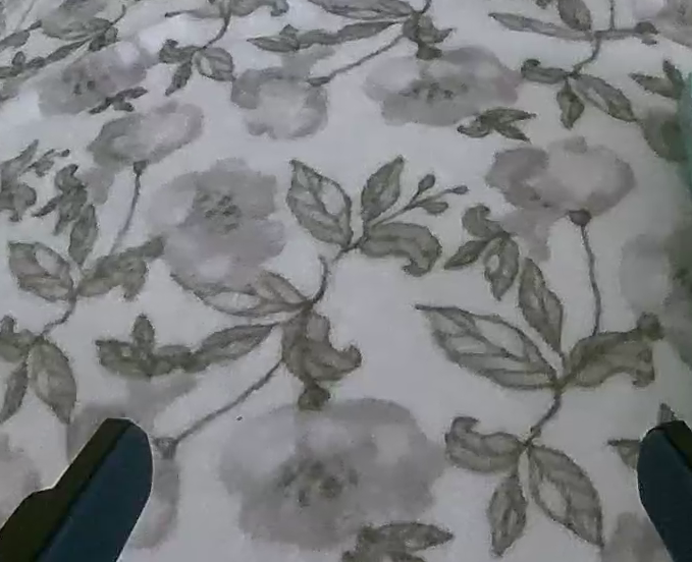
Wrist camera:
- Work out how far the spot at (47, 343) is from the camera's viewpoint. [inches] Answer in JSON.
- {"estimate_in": 10.4}
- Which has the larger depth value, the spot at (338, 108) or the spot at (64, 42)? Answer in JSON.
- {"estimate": "spot at (64, 42)"}
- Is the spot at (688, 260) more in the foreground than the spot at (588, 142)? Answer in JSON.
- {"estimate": true}
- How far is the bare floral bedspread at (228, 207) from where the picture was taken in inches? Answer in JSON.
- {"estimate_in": 11.3}
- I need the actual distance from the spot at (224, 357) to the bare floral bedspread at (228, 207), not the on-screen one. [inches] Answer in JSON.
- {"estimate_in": 3.0}
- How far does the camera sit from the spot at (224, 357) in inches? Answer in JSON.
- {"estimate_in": 9.8}
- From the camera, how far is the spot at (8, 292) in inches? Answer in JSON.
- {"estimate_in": 11.1}
